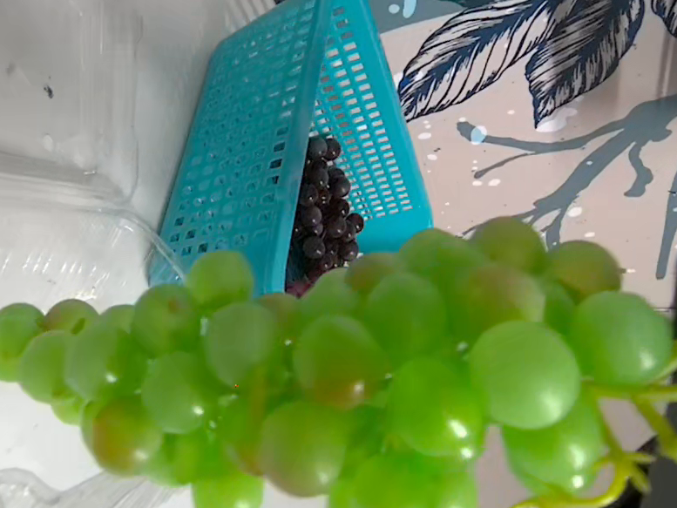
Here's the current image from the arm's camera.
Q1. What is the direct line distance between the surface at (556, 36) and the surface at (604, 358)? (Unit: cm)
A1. 54 centimeters

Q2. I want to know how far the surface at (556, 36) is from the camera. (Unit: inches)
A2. 24 inches

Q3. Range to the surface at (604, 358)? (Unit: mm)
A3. 132 millimeters

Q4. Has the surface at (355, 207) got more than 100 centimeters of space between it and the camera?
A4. no

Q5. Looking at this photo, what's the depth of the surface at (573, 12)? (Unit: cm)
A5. 58 centimeters

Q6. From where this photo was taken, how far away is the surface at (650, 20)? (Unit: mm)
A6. 582 millimeters

